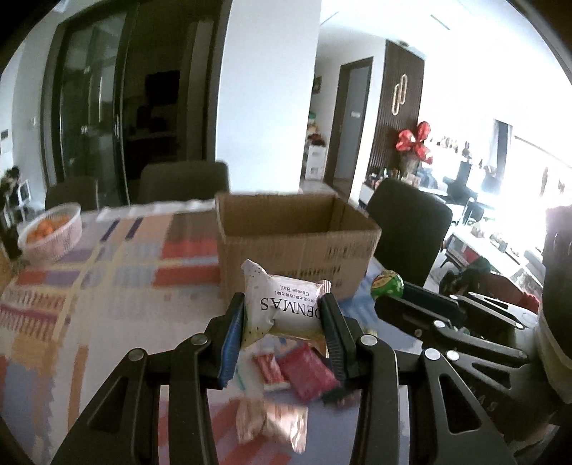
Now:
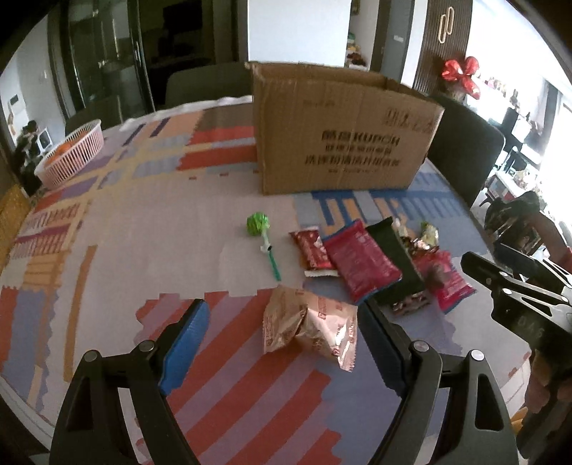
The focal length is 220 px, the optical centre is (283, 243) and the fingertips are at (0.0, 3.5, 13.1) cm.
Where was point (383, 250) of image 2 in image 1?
[325, 365]
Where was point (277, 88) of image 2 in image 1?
[235, 248]
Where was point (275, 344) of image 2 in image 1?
[246, 437]
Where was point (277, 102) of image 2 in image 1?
[236, 257]
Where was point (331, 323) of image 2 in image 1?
[284, 424]
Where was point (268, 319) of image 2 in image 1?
[239, 420]
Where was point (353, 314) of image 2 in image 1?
[302, 413]
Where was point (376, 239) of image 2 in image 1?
[320, 355]
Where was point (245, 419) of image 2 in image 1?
out of view
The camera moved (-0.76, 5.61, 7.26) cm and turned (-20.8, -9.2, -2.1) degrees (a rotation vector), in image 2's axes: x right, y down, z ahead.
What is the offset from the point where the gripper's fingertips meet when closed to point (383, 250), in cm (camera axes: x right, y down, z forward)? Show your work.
Match in image 1: (325, 365)
Lens distortion: too large to triangulate
Depth ~ 21.0 cm
Right of the camera ~ 10.3 cm
Down from the camera ~ 0.8 cm
From the fingertips = (right, down, depth) - fingertips = (10.3, 0.8, 21.0) - (0.0, 3.5, 13.1) = (10.3, -2.7, 7.9) cm
Between the fingers? no
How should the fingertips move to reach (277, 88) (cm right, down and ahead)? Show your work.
Match in image 1: (235, 248)
Lens distortion: too large to triangulate
Depth ~ 16.7 cm
Right of the camera ~ -0.6 cm
Down from the camera ~ -14.3 cm
From the fingertips = (right, down, depth) - fingertips = (-0.6, -14.3, 16.7) - (0.0, 3.5, 13.1) = (-0.6, -17.8, 3.6) cm
Between the fingers? no
